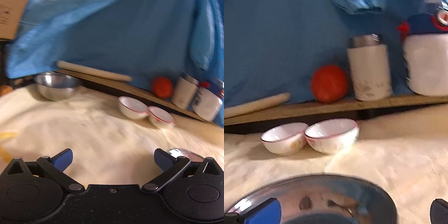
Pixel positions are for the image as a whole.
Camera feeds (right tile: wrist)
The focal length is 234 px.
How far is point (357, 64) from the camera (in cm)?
36.3
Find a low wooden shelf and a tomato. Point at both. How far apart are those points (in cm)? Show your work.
Low wooden shelf: pixel (400, 101), depth ≈ 37.1 cm
Tomato: pixel (329, 82), depth ≈ 39.2 cm
Gap across the image ≈ 12.3 cm
Depth gap = 39.2 − 37.1 = 2.1 cm
Straight-line distance = √(gap across the image² + depth gap²) = √(12.3² + 2.1²) = 12.5 cm
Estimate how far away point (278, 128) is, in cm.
42.8
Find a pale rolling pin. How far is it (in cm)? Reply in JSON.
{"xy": [244, 111], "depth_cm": 44.8}
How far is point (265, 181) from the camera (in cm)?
29.9
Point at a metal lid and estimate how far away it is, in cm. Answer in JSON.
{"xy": [365, 41], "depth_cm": 34.4}
